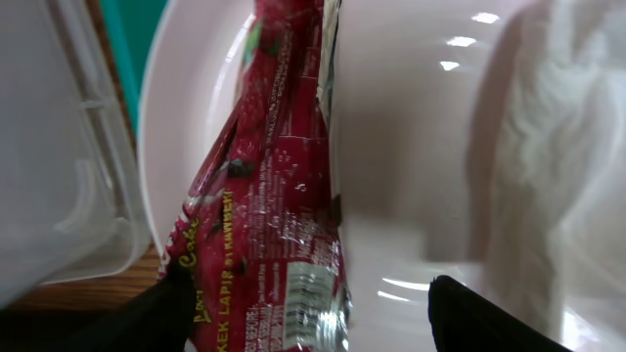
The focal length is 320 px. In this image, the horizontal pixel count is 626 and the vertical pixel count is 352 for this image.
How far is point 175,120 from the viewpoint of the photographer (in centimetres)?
10.3

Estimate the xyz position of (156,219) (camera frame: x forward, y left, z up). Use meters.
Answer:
(0.110, 0.055, -0.015)

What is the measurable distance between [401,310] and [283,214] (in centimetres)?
6.0

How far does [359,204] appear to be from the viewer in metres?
0.108

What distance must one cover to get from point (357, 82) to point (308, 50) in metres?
0.020

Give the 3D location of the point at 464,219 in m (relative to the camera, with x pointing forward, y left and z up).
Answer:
(0.102, -0.048, -0.014)

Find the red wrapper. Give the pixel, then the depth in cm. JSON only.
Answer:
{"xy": [274, 196], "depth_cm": 8.8}

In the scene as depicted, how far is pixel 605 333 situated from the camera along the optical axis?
0.099 m

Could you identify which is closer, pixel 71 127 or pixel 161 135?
pixel 161 135

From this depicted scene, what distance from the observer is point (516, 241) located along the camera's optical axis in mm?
80

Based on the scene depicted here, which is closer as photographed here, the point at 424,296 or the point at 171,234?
the point at 171,234

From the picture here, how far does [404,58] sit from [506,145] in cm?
3.8

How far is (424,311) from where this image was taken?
11.3 cm

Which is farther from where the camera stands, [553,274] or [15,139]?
[15,139]

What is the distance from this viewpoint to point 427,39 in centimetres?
9.1

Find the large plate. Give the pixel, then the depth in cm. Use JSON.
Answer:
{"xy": [411, 147], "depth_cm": 10.0}

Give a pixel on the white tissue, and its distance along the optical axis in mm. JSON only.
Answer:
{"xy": [553, 176], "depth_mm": 70}

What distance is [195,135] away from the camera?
0.108 m

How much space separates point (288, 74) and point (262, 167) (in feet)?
0.084

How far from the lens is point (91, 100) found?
4.92 inches
